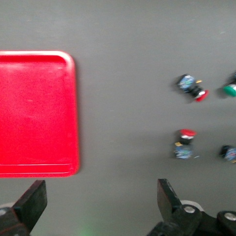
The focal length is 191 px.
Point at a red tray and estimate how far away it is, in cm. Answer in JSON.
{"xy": [22, 113], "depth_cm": 51.4}
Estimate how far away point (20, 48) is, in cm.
48.2
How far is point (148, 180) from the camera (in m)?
0.563
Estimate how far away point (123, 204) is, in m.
0.576
